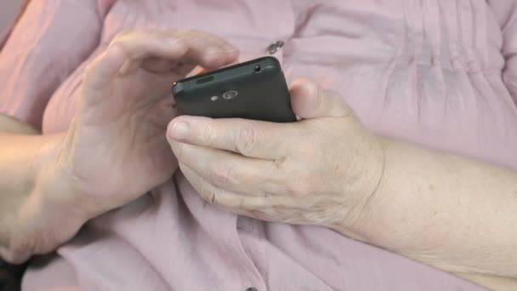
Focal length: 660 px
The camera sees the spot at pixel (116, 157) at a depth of 43.4 cm.
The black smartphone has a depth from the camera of 36.5 cm.
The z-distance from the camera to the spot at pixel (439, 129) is 46.5 cm.
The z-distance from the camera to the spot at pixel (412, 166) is 42.6 cm.
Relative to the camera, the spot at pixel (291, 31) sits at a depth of 50.2 cm.
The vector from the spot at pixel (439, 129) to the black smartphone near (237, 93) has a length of 17.2 cm.
